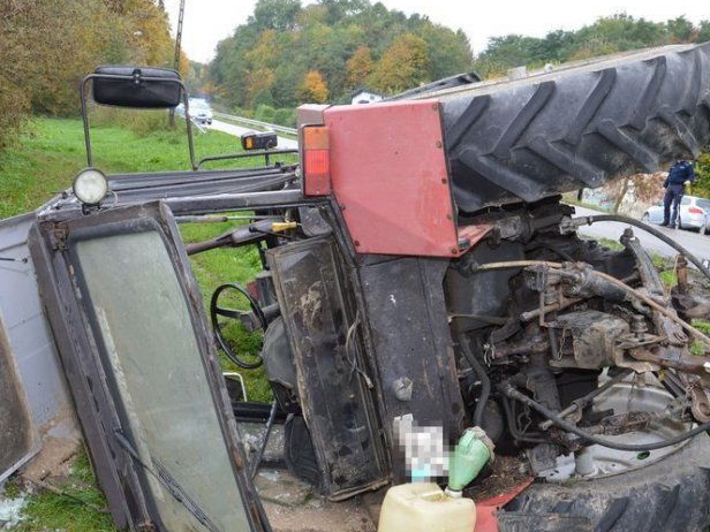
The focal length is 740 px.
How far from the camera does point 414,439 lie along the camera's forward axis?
266 cm

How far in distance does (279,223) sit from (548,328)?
1.31 m

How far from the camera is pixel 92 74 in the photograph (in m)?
3.82

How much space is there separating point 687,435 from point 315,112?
1857mm

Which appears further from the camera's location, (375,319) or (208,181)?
(208,181)

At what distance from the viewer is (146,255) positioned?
97.2 inches

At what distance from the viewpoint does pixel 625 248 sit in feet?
10.4

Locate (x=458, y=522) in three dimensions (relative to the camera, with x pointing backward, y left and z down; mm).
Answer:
(-2496, -349, 867)

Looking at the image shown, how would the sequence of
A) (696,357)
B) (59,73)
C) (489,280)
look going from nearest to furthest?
1. (696,357)
2. (489,280)
3. (59,73)

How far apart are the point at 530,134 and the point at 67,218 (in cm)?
175

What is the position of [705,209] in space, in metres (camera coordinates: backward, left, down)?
(-18.65, -8.82, -1.43)

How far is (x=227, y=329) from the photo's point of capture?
568cm

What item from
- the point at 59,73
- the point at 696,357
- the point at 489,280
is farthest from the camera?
the point at 59,73

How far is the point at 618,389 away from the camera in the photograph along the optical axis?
387 centimetres

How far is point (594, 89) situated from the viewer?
257cm

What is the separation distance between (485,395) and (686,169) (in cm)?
1178

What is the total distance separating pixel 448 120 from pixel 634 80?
2.32 feet

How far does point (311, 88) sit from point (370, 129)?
5225 centimetres

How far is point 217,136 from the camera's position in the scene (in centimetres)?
2410

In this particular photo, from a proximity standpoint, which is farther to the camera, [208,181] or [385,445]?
[208,181]

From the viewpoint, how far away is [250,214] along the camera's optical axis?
12.2 ft

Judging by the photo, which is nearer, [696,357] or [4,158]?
[696,357]

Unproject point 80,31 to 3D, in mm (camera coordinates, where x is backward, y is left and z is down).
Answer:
(-12867, 4762, -4062)
